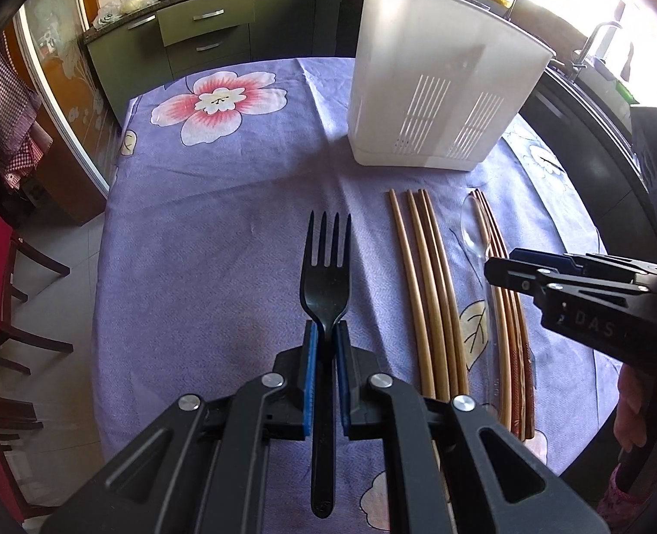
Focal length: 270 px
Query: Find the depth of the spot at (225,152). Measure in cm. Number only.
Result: 21.2
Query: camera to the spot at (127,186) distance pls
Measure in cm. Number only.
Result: 19.0
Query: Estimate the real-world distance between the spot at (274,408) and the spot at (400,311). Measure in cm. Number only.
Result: 11.7
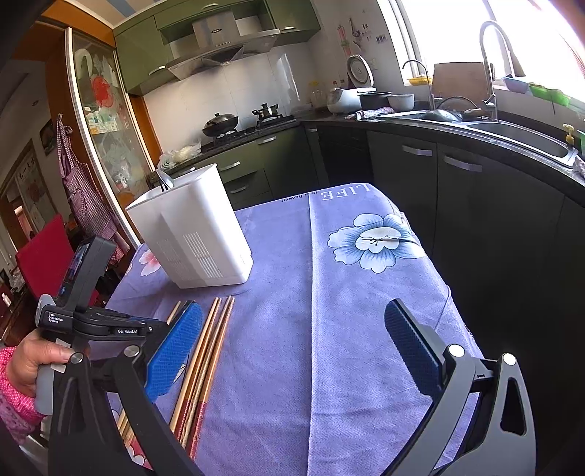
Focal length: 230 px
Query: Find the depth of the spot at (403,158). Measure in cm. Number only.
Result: 67.9
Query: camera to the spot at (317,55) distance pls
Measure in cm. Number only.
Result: 164.3
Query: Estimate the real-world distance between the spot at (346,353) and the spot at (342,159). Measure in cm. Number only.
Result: 118.4
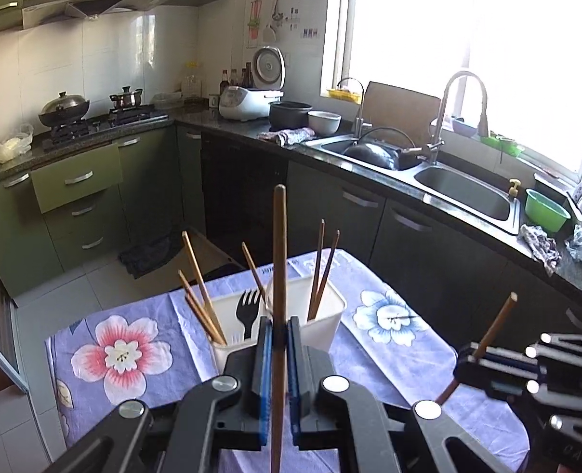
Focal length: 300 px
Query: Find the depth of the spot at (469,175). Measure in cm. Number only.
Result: 105.8
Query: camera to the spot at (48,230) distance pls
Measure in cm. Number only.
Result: 119.0
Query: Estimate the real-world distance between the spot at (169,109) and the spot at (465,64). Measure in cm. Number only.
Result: 180.5
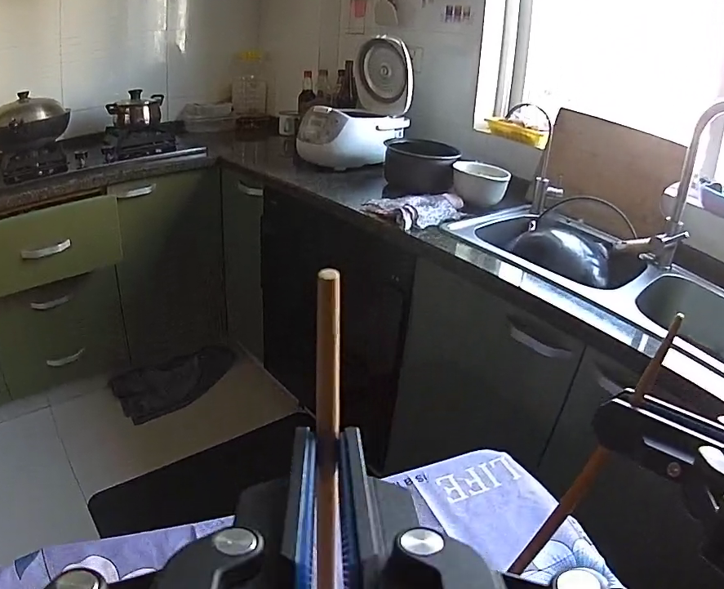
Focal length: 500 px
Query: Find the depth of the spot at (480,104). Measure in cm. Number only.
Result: 146.7
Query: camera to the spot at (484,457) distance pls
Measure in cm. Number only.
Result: 59.0
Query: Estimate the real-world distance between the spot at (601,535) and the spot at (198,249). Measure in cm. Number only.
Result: 148.3
